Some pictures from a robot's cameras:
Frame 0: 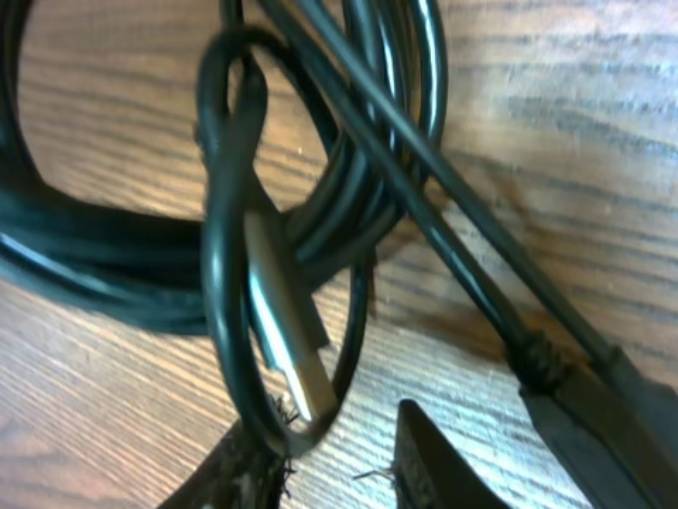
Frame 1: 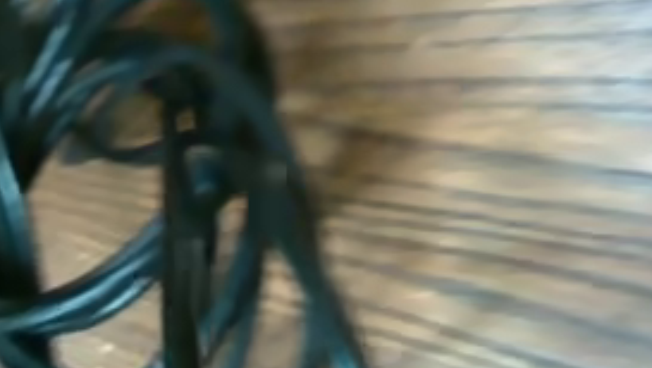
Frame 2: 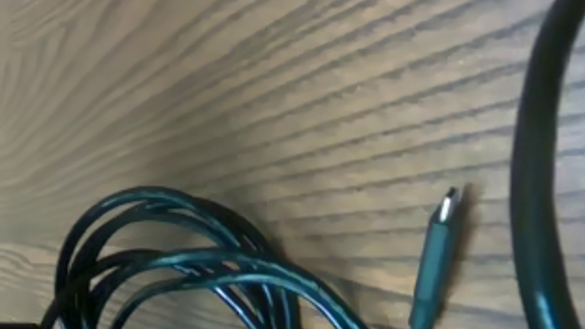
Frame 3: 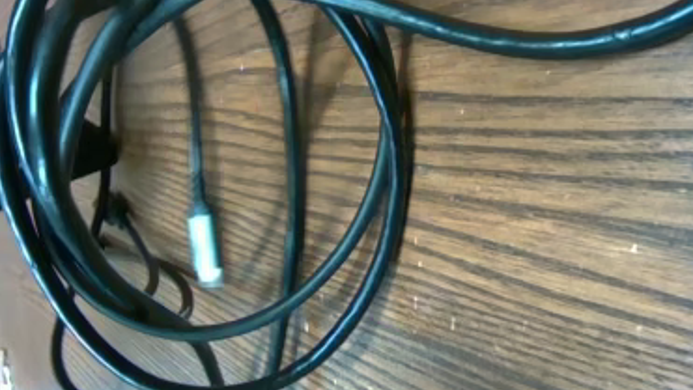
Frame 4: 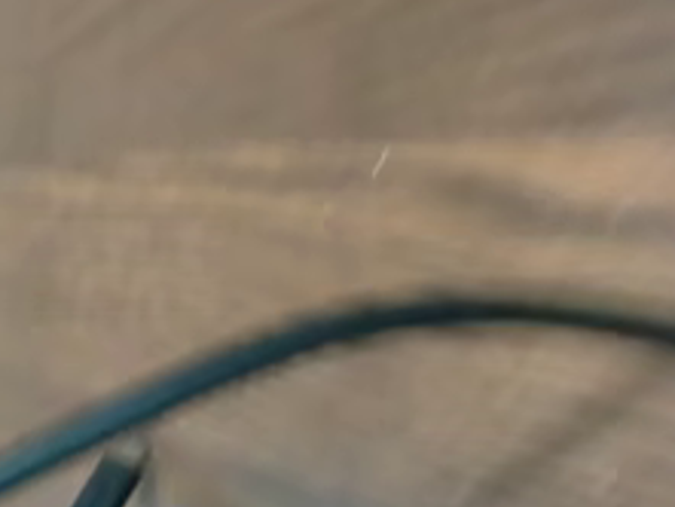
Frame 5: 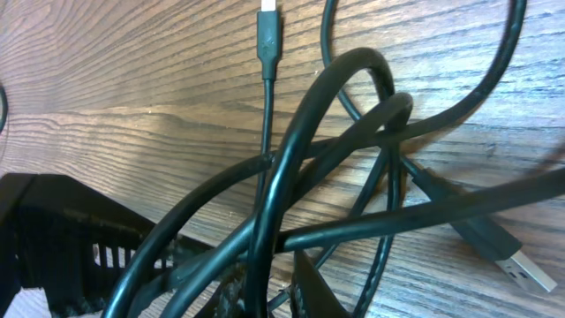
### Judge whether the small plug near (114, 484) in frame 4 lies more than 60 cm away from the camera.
No.

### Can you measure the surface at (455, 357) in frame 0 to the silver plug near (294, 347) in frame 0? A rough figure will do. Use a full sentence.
distance from the surface at (455, 357) in frame 0 to the silver plug near (294, 347) in frame 0 is roughly 6 cm

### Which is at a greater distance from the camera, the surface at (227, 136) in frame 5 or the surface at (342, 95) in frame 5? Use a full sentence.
Of the surface at (227, 136) in frame 5 and the surface at (342, 95) in frame 5, the more distant from the viewpoint is the surface at (227, 136) in frame 5.

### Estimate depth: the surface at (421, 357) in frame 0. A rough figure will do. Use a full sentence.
The surface at (421, 357) in frame 0 is at a depth of 12 cm.

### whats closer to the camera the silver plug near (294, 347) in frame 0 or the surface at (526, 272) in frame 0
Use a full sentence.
Between the silver plug near (294, 347) in frame 0 and the surface at (526, 272) in frame 0, the one that comes first in depth is the silver plug near (294, 347) in frame 0.

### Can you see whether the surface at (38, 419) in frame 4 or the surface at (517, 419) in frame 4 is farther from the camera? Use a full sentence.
Seen from the camera, of the surface at (38, 419) in frame 4 and the surface at (517, 419) in frame 4 the further one is the surface at (38, 419) in frame 4.

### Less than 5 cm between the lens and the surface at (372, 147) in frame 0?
No.

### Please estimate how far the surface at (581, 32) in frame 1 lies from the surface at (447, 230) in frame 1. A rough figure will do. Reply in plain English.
Straight-line distance, the surface at (581, 32) in frame 1 to the surface at (447, 230) in frame 1: 5 cm.

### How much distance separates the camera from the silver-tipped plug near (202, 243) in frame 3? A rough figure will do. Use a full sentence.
The distance between the lens and the silver-tipped plug near (202, 243) in frame 3 is 23 cm.

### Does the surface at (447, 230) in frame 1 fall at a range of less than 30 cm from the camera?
Yes.

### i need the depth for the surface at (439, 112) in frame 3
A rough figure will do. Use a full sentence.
The z-distance from the camera to the surface at (439, 112) in frame 3 is 13 cm.

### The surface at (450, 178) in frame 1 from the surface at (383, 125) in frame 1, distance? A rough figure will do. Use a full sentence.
In the real scene, the surface at (450, 178) in frame 1 and the surface at (383, 125) in frame 1 are separated by 2 cm, point to point.

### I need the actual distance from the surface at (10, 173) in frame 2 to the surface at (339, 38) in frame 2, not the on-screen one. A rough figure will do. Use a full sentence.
The actual distance between the surface at (10, 173) in frame 2 and the surface at (339, 38) in frame 2 is close to 29 cm.

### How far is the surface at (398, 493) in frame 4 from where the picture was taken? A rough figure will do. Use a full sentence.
The distance from the camera to the surface at (398, 493) in frame 4 is 19 cm.

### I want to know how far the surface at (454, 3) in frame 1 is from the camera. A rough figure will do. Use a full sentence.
The surface at (454, 3) in frame 1 sits 17 cm from the camera.

